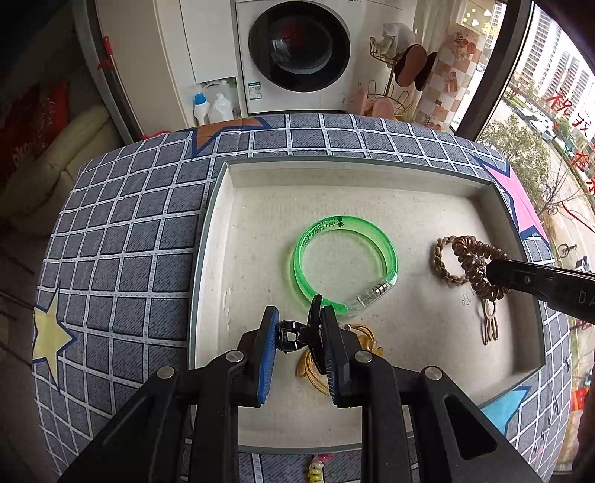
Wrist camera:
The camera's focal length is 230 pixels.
[request] Which is nearest the camera out of pixel (270, 241) and pixel (376, 68)?
[reply] Pixel (270, 241)
[request] Estimate how far from the lens pixel (134, 156) is.
[reply] 236 millimetres
[request] Find the real distance, not the image one, between pixel (476, 250) and pixel (376, 68).
[reply] 1280 millimetres
